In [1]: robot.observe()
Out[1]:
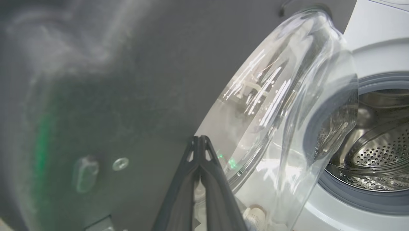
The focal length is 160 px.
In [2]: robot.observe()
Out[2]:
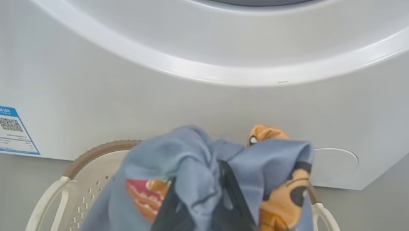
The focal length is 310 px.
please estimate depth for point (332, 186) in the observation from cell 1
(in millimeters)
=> 390 millimeters.
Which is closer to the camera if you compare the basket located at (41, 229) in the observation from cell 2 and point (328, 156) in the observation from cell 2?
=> The basket located at (41, 229) in the observation from cell 2.
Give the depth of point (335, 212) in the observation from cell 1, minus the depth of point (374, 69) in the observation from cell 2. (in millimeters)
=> 109 millimeters.
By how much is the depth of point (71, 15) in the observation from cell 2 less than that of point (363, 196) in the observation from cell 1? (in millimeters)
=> 99 millimeters.
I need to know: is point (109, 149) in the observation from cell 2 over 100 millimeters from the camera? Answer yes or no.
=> Yes.
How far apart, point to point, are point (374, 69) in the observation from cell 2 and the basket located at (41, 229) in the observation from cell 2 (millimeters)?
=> 345 millimeters.
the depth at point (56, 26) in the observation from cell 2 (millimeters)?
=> 259 millimeters.
